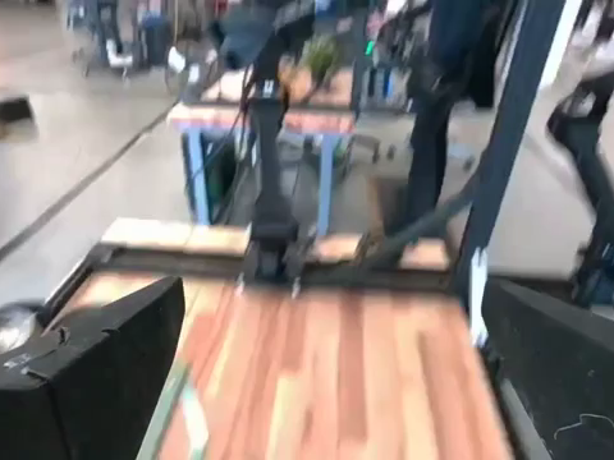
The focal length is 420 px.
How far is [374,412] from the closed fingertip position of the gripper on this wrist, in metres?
0.543

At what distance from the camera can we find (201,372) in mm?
634

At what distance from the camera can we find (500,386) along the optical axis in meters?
0.634

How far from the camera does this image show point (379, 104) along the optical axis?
192.9cm

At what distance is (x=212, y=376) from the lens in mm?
628

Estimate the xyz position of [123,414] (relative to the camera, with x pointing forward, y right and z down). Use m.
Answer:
(0.077, -0.035, 0.035)

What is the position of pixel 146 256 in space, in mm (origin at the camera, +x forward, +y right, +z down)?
(856, -335, 55)

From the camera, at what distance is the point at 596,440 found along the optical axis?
0.073 meters

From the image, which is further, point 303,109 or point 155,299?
point 303,109

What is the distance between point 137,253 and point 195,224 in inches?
65.94

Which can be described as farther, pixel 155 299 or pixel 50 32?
pixel 50 32

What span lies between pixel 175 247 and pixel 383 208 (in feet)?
6.640

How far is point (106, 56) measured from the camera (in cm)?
502.8

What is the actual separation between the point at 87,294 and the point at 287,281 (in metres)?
0.376

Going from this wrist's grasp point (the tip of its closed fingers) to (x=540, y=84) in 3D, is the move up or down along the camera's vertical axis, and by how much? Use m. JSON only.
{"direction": "up", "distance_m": 0.221}

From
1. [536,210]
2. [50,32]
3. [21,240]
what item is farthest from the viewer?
[50,32]

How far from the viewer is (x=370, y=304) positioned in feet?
2.562

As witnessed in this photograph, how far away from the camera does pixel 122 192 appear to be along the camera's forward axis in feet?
9.228

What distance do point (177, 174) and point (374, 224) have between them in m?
1.510

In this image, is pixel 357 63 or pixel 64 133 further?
pixel 64 133

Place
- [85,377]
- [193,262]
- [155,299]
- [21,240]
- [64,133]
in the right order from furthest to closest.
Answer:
[64,133] > [21,240] > [193,262] > [155,299] > [85,377]

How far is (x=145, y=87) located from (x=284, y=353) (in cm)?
490.1

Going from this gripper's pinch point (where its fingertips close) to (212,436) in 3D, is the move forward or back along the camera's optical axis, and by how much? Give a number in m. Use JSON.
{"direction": "forward", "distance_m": 0.437}

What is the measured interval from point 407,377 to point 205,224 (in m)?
1.541

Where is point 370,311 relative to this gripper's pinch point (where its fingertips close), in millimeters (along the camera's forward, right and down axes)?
(654, 108, 129)

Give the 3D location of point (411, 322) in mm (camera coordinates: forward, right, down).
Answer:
(742, 186, 166)

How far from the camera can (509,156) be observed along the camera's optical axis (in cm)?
63.2
